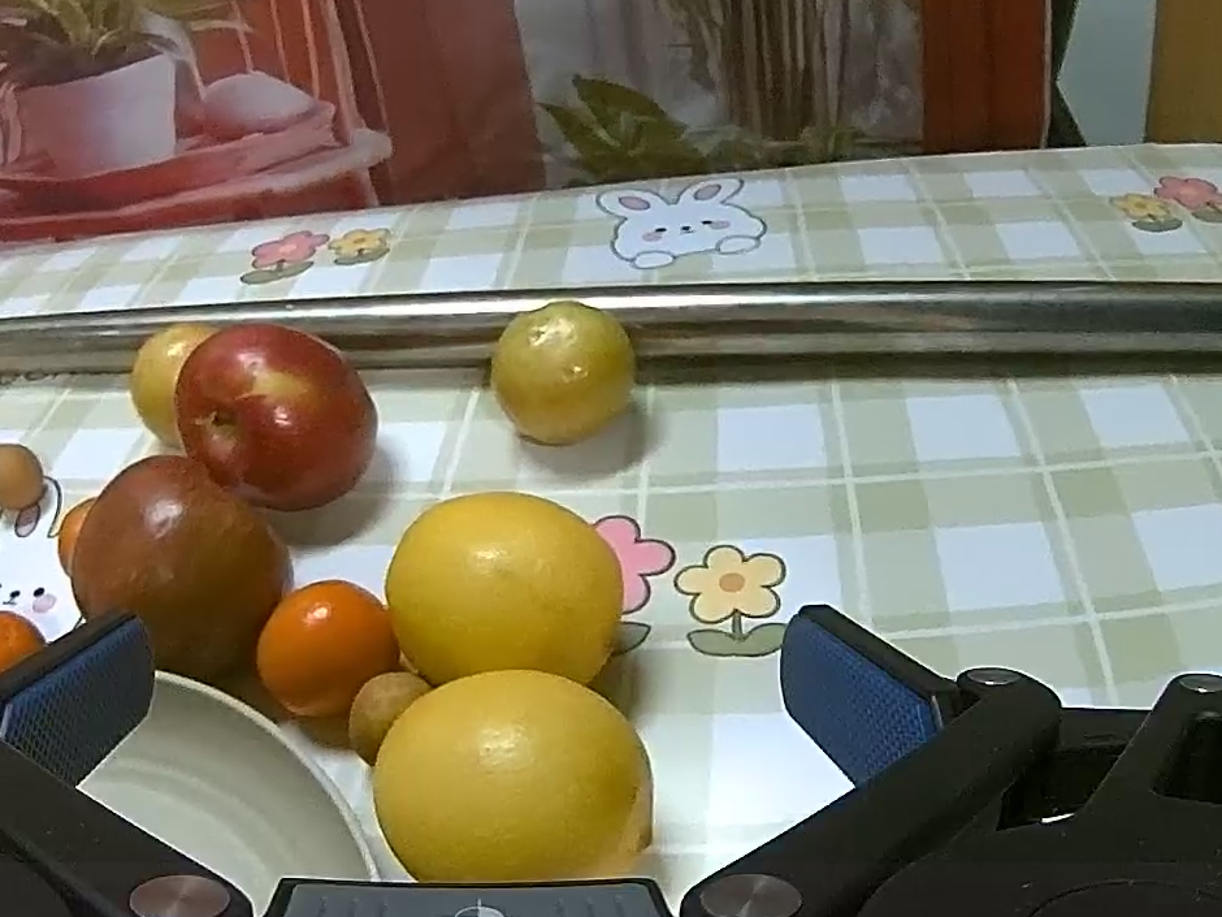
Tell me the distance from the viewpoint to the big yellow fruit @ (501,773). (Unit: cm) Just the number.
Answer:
19.2
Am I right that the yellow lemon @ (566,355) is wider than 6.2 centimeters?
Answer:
No
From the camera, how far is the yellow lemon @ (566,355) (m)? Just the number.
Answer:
0.322
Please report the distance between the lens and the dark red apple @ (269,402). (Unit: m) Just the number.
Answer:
0.314
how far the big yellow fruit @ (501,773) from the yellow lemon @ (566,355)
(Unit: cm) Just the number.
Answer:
16.0
